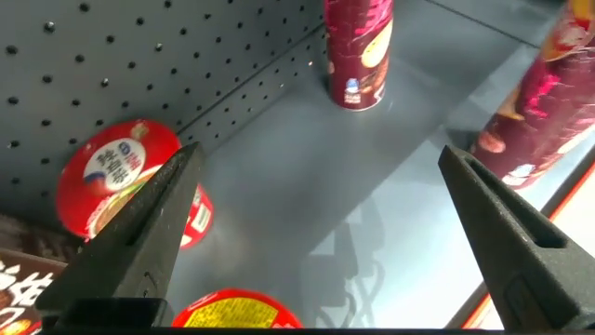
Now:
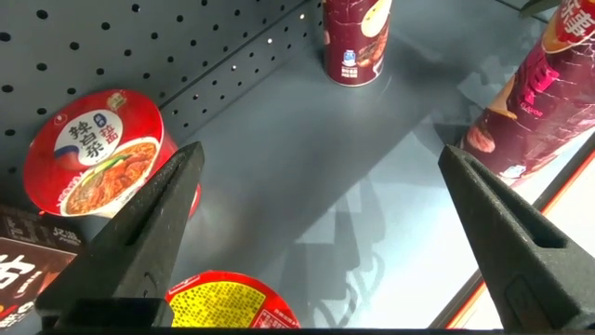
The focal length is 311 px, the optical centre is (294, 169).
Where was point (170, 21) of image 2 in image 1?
[187, 58]
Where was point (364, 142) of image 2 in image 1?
[368, 164]
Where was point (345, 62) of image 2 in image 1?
[348, 89]
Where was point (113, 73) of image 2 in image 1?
[137, 106]
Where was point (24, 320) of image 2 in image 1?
out of view
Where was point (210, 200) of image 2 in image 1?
[223, 220]
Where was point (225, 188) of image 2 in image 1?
[237, 209]
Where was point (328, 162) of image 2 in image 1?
[334, 183]
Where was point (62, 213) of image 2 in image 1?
[91, 235]
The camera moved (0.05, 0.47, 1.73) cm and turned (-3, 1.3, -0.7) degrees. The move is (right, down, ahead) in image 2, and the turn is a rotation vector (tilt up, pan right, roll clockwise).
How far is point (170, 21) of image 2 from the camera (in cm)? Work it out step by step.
In image 1: (187, 58)
Lens distortion: small
Corrected for the turn = (187, 58) rotated by (3, -1.3, 0.7) degrees = (178, 37)
Disparity in y = 37 - 21 = 16 px
Pixels from centre = 37 - 169 = -132 px
Depth = (focal length * move down - pixels from centre * move ahead) / disparity = (311 * 0.47 - (-132) * 1.73) / 16 = (146.17 - (-228.36)) / 16 = 374.53 / 16 = 23.4 cm
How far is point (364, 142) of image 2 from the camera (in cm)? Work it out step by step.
In image 1: (368, 164)
Lens distortion: small
Corrected for the turn = (368, 164) rotated by (3, -1.3, 0.7) degrees = (361, 149)
Disparity in y = 149 - 142 = 7 px, too small to triangulate
Estimated depth: about 30.8 cm
